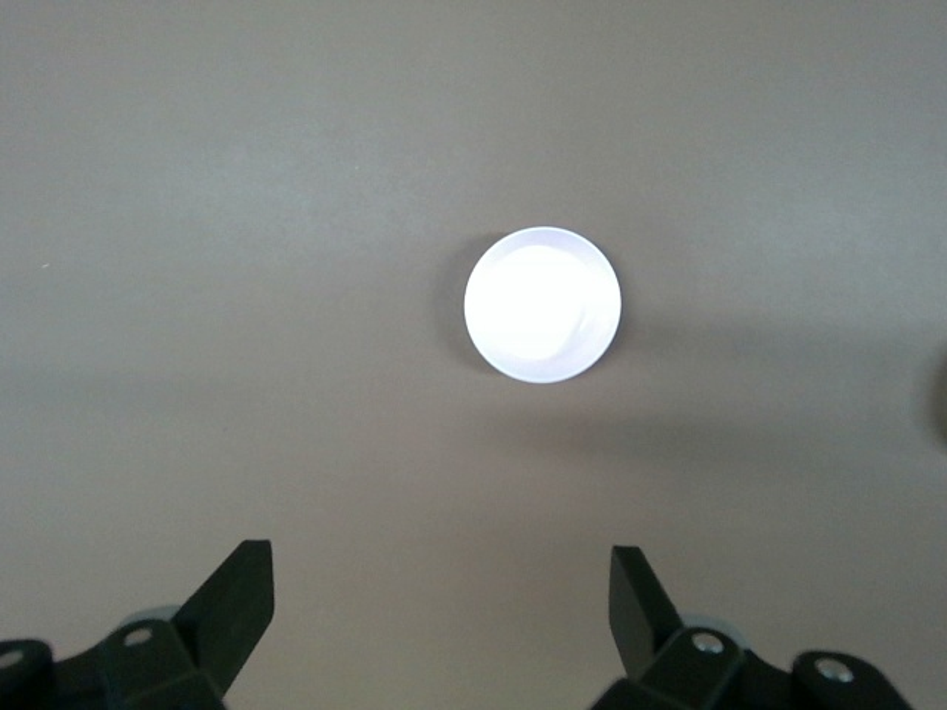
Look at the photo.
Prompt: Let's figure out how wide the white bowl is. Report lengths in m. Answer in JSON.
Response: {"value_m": 0.123}

